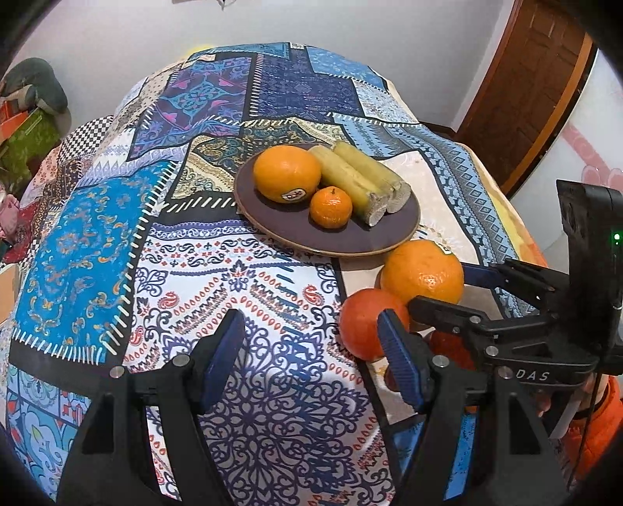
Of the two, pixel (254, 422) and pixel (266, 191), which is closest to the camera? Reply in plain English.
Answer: That's pixel (254, 422).
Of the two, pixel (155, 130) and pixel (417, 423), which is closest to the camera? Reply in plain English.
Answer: That's pixel (417, 423).
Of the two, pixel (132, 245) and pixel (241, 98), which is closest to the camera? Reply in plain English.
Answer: That's pixel (132, 245).
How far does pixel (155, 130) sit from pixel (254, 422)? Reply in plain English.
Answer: Around 16.7 inches, point to point.
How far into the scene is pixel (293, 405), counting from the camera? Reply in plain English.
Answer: I'd estimate 4.7 inches.
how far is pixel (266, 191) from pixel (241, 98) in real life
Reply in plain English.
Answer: About 10.3 inches, straight-line.
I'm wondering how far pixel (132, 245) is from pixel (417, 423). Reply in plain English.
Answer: My estimate is 10.4 inches.
